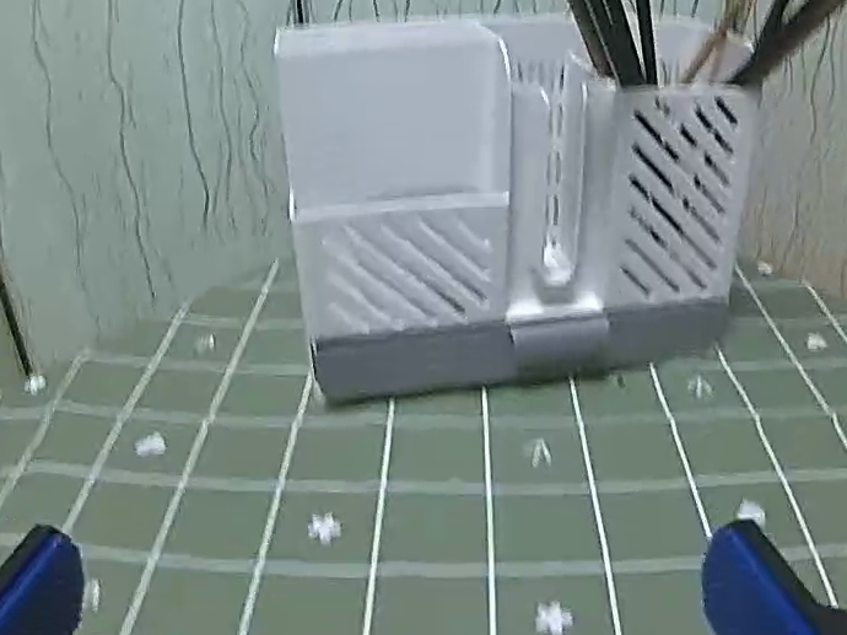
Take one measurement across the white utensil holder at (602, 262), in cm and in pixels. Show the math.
Physical span ≈ 19.7 cm
Edge pixels: (512, 19), (545, 378)
Span in pixels = √((545 - 512)² + (378 - 19)²) = 361 px
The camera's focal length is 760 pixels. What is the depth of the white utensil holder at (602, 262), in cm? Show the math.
Distance from the camera = focal length × physical span / span in pixels = 760 × 19.7 / 361 = 41.5 cm
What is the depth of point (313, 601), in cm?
29.2
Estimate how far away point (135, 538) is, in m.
0.323
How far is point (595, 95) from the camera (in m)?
0.333
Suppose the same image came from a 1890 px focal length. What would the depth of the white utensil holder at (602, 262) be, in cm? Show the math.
Distance from the camera = focal length × physical span / span in pixels = 1890 × 19.7 / 361 = 103.1 cm
